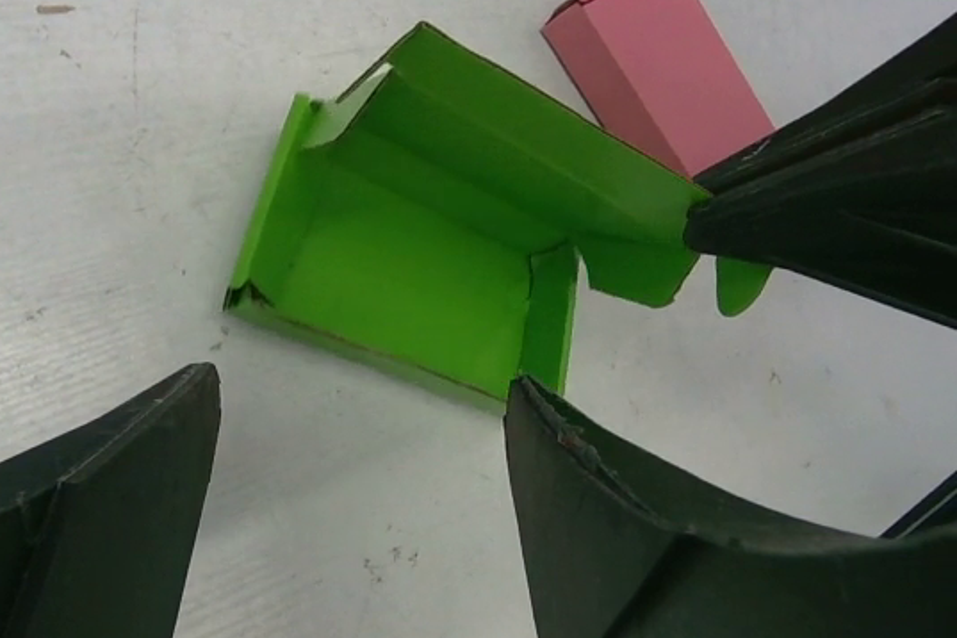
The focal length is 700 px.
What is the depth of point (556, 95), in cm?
34.0
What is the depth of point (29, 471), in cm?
8.8
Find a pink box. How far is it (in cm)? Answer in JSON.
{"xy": [638, 43], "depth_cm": 33.4}
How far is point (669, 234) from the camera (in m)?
0.210
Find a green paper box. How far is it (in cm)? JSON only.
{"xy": [432, 204], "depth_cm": 28.2}
